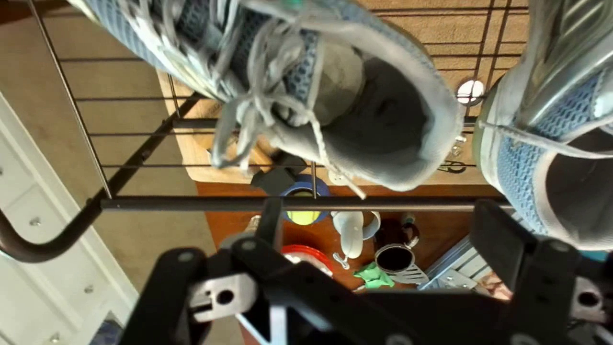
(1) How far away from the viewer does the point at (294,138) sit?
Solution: 17.1 cm.
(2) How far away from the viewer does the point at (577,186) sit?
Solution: 22.6 cm.
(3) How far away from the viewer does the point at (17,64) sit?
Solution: 136.0 cm.
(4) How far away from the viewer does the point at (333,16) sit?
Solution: 13.9 cm.
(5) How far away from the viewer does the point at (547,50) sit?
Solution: 18.1 cm.
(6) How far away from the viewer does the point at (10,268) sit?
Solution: 137.2 cm.
